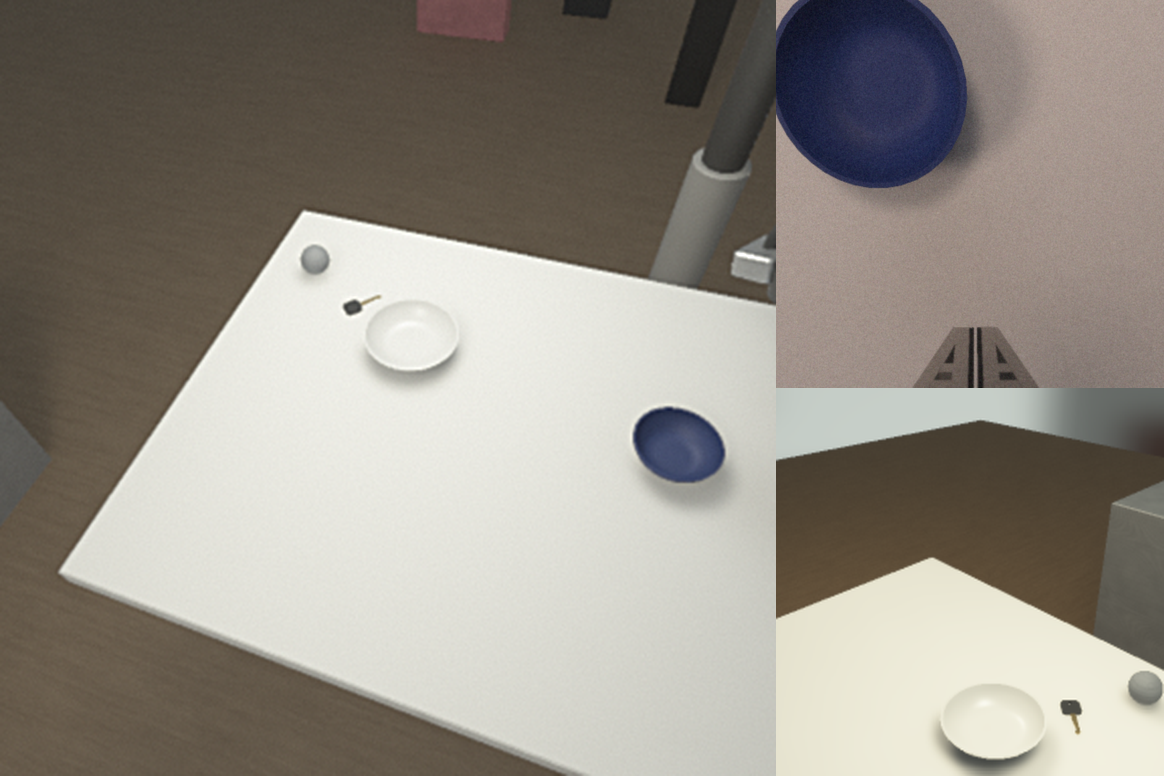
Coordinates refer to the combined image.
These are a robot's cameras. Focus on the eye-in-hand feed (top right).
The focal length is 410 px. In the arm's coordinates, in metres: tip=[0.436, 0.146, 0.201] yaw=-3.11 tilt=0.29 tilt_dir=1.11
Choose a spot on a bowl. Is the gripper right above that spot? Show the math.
Bowl: at (867, 83)
Spot straight below the gripper: (1009, 155)
Gap right in the picture ≈ -0.077 m
Gap up in the picture ≈ 0.039 m
Picture right, in the arm's axes = (cos(yaw), sin(yaw)) = (cos(-3.11), sin(-3.11)) = (-1.000, -0.032)
Picture up, in the arm's axes = (-sin(yaw), cos(yaw)) = (0.032, -1.000)
Move = gap right × picture right + gap up × picture up = -0.077 × (-1.000, -0.032) + 0.039 × (0.032, -1.000) = (0.078, -0.037) m
New position = tip + move = (0.436, 0.146) + (0.078, -0.037) = (0.514, 0.109) m
Distance to move = √(0.078² + (-0.037)²) = 0.086 m
Lined up (within 0.02 m)? 0.086 ≥ 0.02, so no
